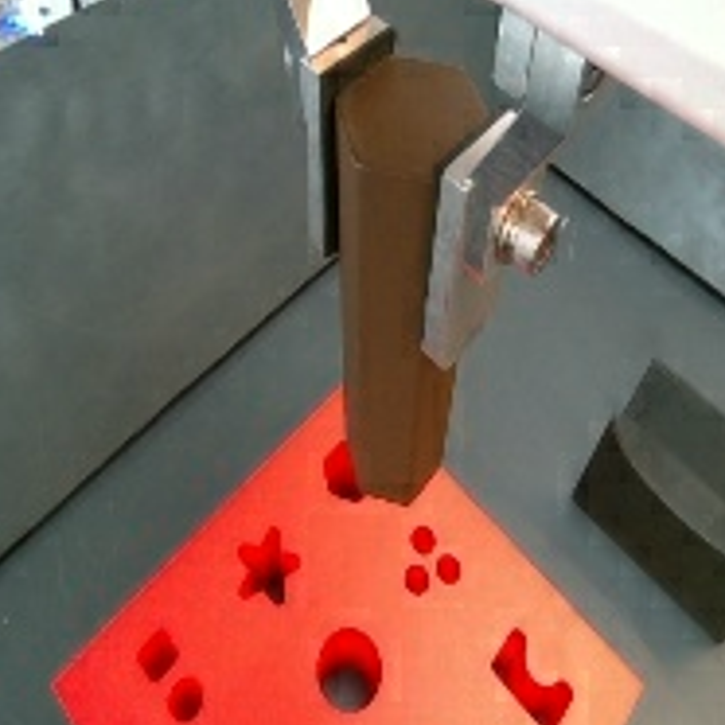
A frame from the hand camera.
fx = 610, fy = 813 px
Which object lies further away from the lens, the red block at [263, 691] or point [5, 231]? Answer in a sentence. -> Given the red block at [263, 691] and point [5, 231], the farther one from the lens is point [5, 231].
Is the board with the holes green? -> No, it's red.
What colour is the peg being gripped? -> Brown
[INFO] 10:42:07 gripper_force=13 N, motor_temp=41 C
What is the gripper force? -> The gripper force is 13 N.
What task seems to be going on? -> Inserting a peg into a matching hole
